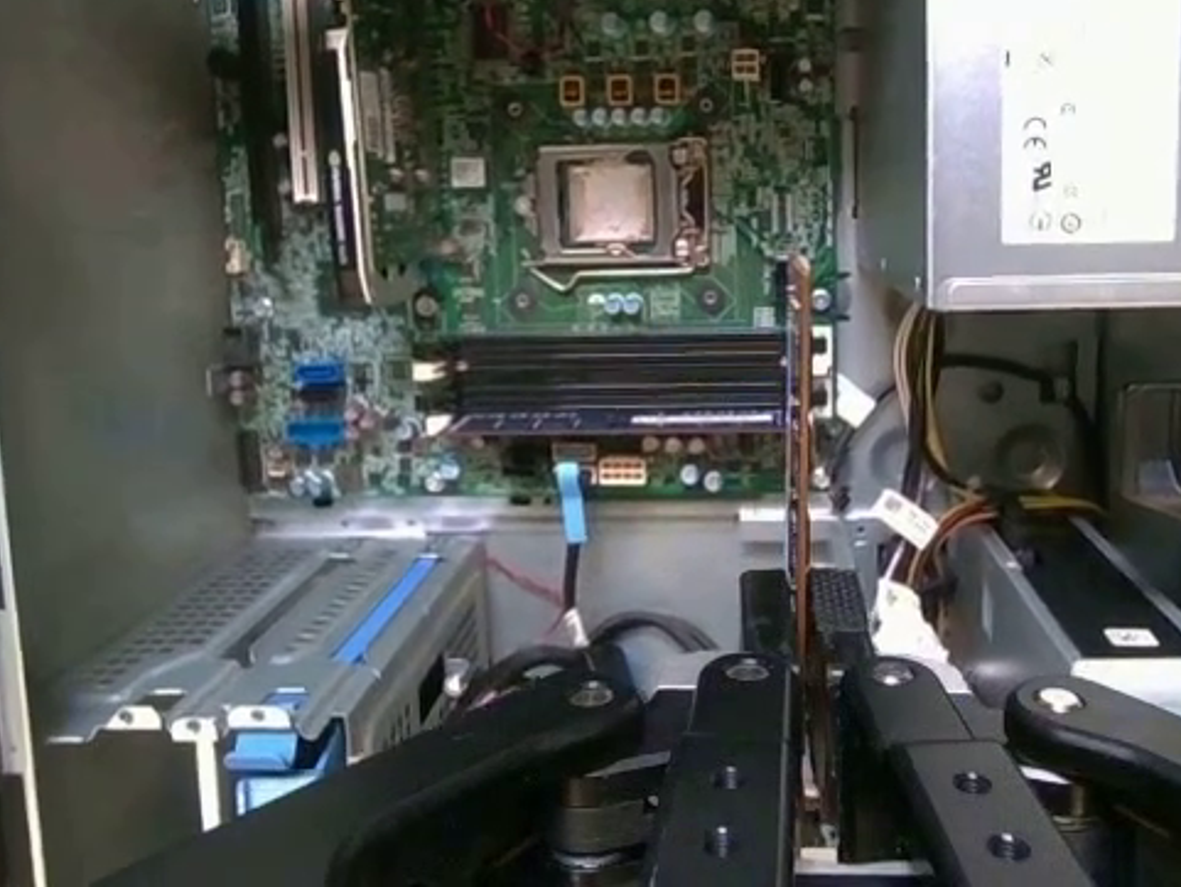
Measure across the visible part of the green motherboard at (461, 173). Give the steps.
Physical size ≈ 24.5 cm
Edge pixels: (222, 173), (838, 173)
Size in the image = 838 - 222 = 616 px
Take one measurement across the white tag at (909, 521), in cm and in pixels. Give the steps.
Physical size ≈ 2.4 cm
Edge pixels: (878, 499), (932, 537)
Size in the image = √((932 - 878)² + (537 - 499)²) = 66 px
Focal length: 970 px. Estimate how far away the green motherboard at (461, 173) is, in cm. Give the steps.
Distance from the camera = focal length · physical size / size in the image = 970 · 24.5 / 616 = 38.6 cm
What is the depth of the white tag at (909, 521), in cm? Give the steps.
Distance from the camera = focal length · physical size / size in the image = 970 · 2.4 / 66 = 35.3 cm
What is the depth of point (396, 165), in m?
0.34
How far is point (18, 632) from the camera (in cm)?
26.5
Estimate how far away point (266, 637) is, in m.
0.31
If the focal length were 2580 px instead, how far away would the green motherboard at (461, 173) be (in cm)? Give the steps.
Distance from the camera = focal length · physical size / size in the image = 2580 · 24.5 / 616 = 102.6 cm
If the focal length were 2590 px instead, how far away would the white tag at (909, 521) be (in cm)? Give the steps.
Distance from the camera = focal length · physical size / size in the image = 2590 · 2.4 / 66 = 94.2 cm
